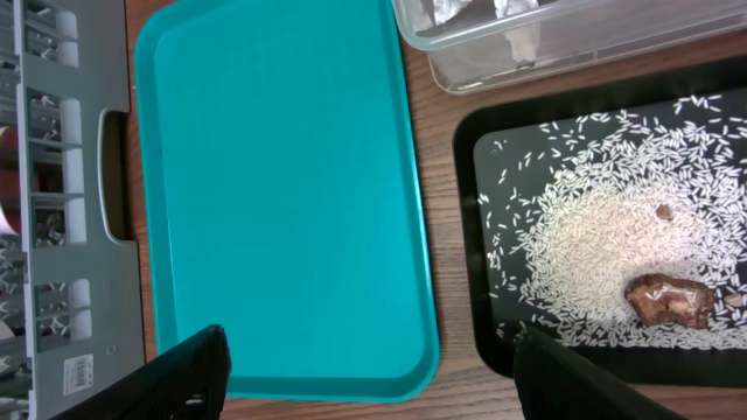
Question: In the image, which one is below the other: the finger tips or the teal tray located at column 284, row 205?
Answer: the finger tips

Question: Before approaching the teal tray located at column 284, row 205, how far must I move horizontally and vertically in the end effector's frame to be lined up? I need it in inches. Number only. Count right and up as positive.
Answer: -3.3, -3.1

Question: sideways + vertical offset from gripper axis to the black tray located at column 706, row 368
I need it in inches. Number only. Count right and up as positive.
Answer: 8.6, -4.9

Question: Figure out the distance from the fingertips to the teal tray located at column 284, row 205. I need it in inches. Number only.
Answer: 11.2

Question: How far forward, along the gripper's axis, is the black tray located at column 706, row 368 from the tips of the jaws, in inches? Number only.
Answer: 4.3

